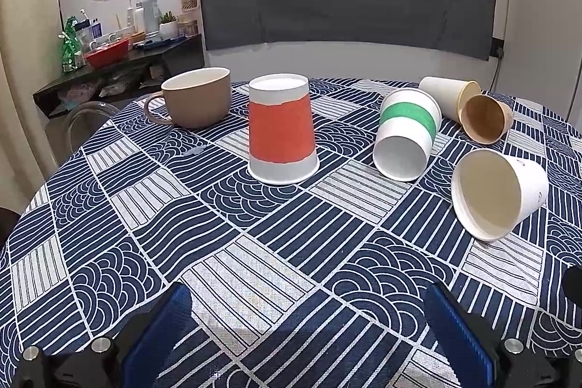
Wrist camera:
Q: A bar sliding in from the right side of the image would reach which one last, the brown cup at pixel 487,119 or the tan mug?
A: The tan mug
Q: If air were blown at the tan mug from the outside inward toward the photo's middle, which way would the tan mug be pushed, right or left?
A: Right
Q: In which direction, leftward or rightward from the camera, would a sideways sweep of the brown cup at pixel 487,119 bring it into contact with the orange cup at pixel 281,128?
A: Leftward
